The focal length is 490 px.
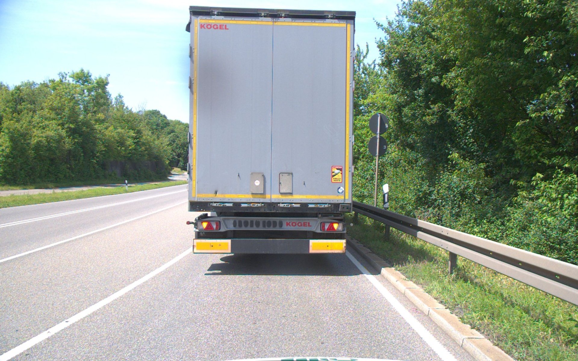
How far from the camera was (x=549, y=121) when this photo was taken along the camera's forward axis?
423 inches

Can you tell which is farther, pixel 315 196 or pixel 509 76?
pixel 509 76

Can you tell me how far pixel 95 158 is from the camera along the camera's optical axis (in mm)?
61157

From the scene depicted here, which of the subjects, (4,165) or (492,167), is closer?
(492,167)

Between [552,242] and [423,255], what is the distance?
217 centimetres

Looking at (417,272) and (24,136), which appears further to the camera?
(24,136)

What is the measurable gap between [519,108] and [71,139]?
163 ft

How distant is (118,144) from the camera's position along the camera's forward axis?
72.0m

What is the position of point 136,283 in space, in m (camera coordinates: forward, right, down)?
(7.07, -2.29, 1.47)

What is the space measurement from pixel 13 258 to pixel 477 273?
7.95 m

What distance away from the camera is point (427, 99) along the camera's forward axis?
1418 centimetres

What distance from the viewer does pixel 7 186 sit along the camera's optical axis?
3737 cm

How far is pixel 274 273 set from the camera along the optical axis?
7835mm

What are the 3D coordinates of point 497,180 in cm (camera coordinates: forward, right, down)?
(1171, 490, 8)

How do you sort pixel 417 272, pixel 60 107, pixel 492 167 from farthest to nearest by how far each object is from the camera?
pixel 60 107, pixel 492 167, pixel 417 272

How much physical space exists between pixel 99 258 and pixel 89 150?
5256 centimetres

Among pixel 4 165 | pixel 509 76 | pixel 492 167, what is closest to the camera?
pixel 509 76

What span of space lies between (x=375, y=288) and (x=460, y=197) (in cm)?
751

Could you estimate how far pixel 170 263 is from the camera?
334 inches

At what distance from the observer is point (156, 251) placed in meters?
9.90

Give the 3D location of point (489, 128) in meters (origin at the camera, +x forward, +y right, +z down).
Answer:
(13.09, 5.26, -1.25)

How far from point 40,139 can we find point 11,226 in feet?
111

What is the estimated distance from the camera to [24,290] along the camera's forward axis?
654 centimetres
